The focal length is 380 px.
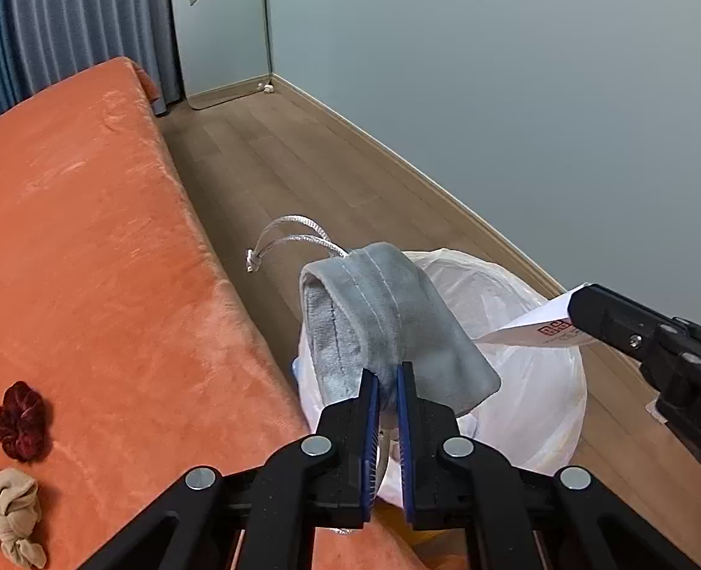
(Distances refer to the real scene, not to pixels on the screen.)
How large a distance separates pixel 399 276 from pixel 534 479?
83 mm

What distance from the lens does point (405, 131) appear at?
47.52 inches

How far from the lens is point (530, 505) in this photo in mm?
63

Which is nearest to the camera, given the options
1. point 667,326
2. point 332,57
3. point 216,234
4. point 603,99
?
point 667,326

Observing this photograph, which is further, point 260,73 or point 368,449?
point 260,73

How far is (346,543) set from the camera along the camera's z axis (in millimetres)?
234

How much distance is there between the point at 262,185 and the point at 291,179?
0.346ft

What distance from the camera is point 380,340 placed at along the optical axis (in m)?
0.120

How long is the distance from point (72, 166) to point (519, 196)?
105.9cm

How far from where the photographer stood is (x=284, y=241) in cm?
105.5

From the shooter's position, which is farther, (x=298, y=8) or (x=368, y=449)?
(x=298, y=8)

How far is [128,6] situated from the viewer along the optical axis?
3.783ft

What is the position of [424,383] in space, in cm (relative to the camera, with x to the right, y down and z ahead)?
(2.6, 3.5, 13.0)

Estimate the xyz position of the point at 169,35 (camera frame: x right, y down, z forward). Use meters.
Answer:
(-0.922, -1.194, 1.394)

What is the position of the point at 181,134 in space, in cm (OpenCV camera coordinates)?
(-79.1, -68.0, 151.9)

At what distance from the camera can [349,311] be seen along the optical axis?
0.119 m

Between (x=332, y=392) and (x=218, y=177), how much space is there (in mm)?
1338

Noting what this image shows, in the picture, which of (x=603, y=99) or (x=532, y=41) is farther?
(x=532, y=41)

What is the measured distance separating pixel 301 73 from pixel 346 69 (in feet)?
1.318

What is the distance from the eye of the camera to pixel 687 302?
2.004 feet

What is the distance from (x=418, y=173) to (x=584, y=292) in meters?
1.172

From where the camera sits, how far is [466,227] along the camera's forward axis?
113.7 cm

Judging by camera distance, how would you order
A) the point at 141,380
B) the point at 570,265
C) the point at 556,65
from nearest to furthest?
the point at 141,380 < the point at 556,65 < the point at 570,265
